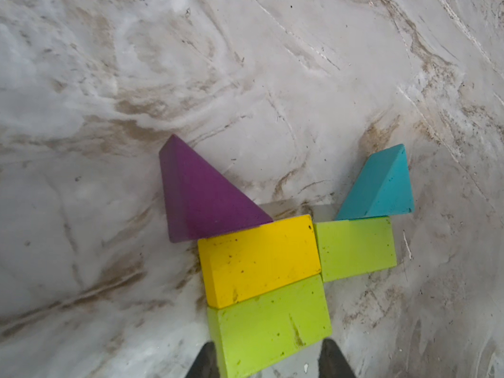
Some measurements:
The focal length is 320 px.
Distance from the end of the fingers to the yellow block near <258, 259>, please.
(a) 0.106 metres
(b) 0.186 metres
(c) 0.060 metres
(c) 0.060 metres

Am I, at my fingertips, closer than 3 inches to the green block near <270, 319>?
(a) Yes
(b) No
(a) Yes

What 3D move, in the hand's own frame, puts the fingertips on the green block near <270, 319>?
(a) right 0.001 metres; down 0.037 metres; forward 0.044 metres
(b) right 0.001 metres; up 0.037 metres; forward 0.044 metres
(a) right 0.001 metres; down 0.037 metres; forward 0.044 metres

